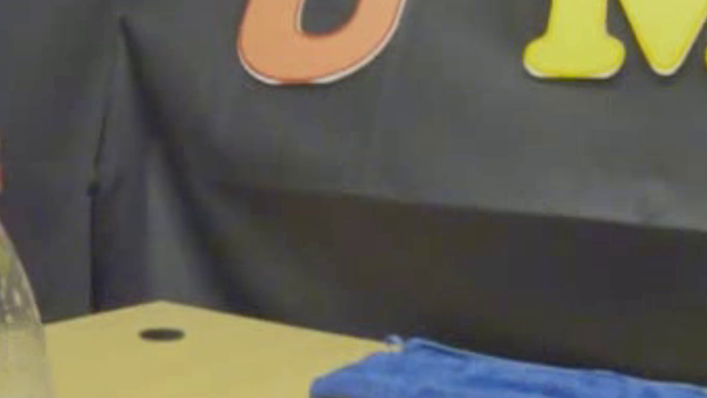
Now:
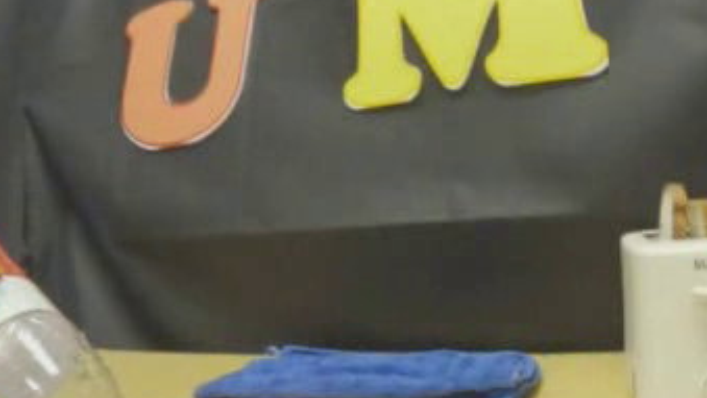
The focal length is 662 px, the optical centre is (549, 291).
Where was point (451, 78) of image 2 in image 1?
[662, 61]
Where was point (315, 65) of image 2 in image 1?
[491, 19]
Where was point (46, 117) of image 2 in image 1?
[145, 31]
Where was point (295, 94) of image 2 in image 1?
[460, 48]
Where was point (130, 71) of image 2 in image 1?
out of view
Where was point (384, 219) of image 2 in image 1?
[557, 209]
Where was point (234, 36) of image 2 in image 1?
out of view
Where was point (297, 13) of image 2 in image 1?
out of view
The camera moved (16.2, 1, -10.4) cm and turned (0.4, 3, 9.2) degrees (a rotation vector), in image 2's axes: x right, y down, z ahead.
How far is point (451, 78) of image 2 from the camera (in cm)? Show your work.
Match in image 1: (662, 61)
Lens distortion: too large to triangulate
Depth by eye ~ 77.3 cm
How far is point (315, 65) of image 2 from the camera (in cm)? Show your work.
Match in image 1: (491, 19)
Lens distortion: too large to triangulate
Depth by eye ~ 82.2 cm
